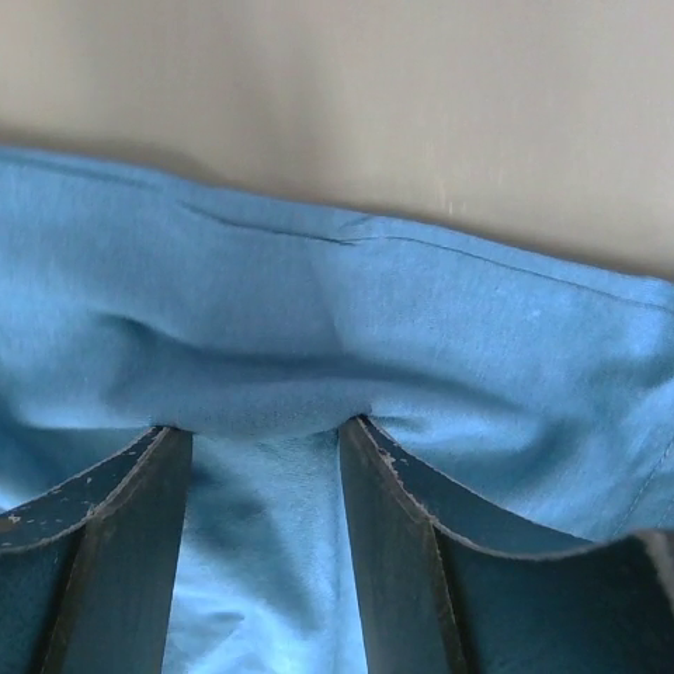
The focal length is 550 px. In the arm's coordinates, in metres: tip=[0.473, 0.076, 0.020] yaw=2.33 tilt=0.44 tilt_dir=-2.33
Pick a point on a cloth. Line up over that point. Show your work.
Cloth: at (35, 305)
Spot straight below the gripper: (264, 416)
Error right in the picture ≈ -0.051 m
Error up in the picture ≈ 0.035 m
Picture right, in the arm's axes = (cos(yaw), sin(yaw)) = (cos(2.33), sin(2.33)) = (-0.688, 0.725)
Picture up, in the arm's axes = (-sin(yaw), cos(yaw)) = (-0.725, -0.688)
Move = error right · picture right + error up · picture up = -0.051 · (-0.688, 0.725) + 0.035 · (-0.725, -0.688) = (0.010, -0.061) m
Target = tip + move = (0.473, 0.076) + (0.010, -0.061) = (0.483, 0.015) m
Distance to move = √(0.010² + (-0.061)²) = 0.062 m
Already lined up (within 0.02 m)? 0.062 ≥ 0.02, so no
